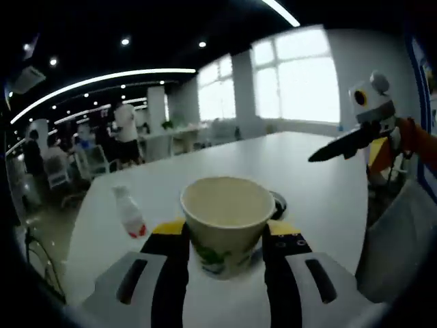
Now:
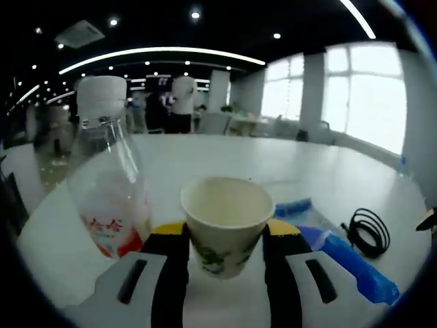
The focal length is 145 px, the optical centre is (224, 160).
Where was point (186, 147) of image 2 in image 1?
[143, 178]
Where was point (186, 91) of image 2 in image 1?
[127, 118]
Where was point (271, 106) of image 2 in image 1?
[208, 110]
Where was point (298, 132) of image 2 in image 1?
[235, 129]
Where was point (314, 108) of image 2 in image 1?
[247, 102]
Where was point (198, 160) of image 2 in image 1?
[154, 186]
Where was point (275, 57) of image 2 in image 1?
[204, 63]
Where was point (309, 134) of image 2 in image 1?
[241, 130]
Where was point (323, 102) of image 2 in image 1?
[255, 95]
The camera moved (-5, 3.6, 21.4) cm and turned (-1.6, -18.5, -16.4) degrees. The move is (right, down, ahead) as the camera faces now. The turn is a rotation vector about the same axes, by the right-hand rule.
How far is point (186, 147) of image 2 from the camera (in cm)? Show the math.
In image 1: (143, 178)
Lens distortion: too large to triangulate
Depth ≈ 56.1 cm
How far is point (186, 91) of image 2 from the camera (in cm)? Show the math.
In image 1: (127, 118)
Lens distortion: too large to triangulate
Depth ≈ 207.4 cm
